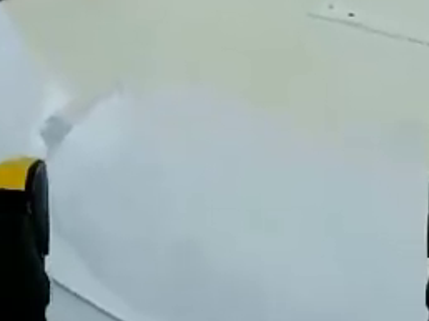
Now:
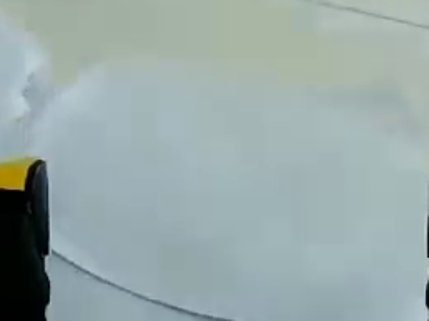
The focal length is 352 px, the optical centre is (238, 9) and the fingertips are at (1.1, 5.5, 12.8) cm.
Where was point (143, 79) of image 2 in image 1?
[164, 106]
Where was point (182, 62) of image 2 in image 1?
[203, 89]
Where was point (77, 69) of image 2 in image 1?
[91, 90]
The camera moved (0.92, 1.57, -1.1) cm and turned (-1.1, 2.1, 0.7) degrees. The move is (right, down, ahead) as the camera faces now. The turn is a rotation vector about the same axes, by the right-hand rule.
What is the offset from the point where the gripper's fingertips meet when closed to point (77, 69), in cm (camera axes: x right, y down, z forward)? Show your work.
Match in image 1: (91, 90)
Lens distortion: too large to triangulate
Depth ≈ 31.9 cm
Right of the camera ≈ -16.0 cm
Down from the camera ≈ 5.9 cm
From the fingertips = (right, down, depth) − fingertips = (-16.0, 5.9, 31.9) − (1.1, 5.5, 12.8) = (-17.1, 0.4, 19.1) cm
Would the fingertips close on that exact spot? no
